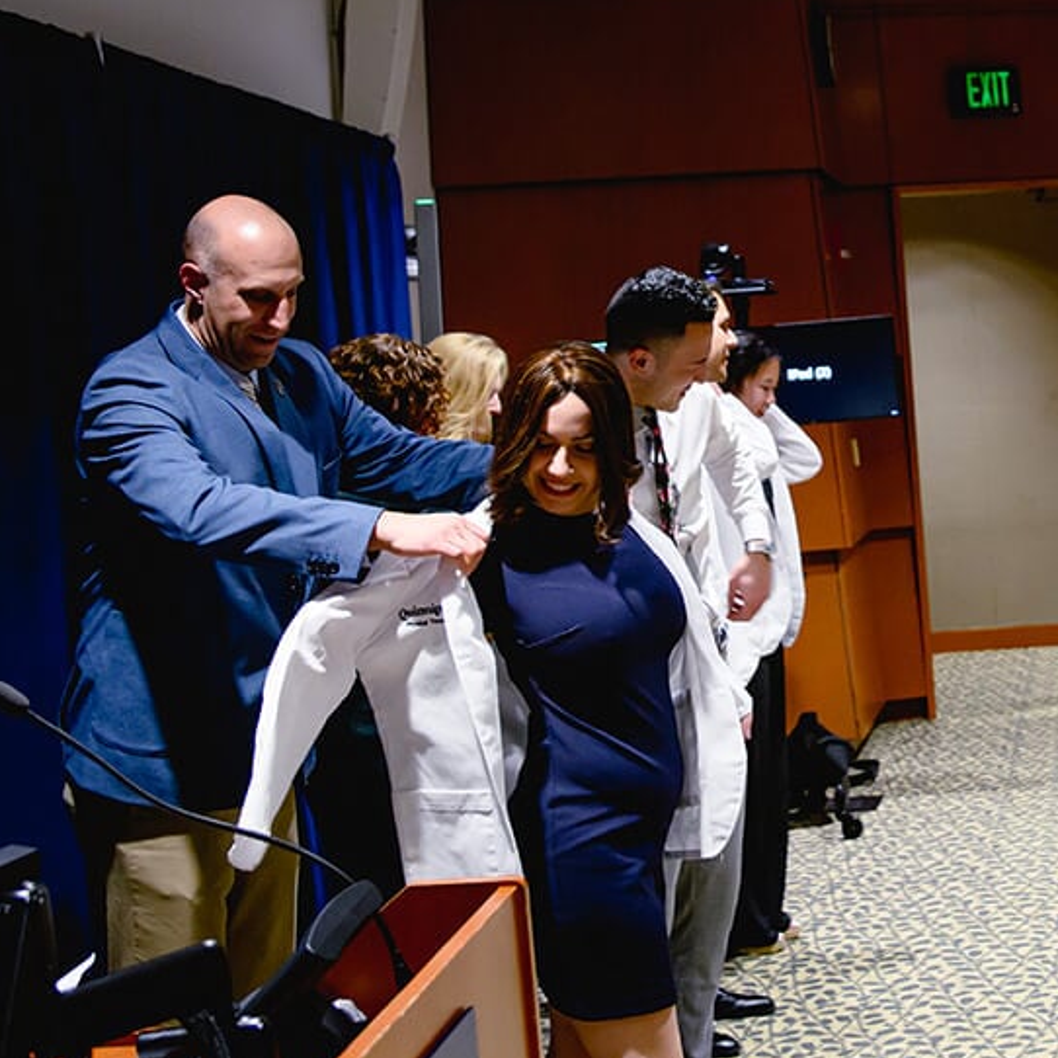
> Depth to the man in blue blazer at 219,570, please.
3.53 metres
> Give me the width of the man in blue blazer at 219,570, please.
0.59 metres
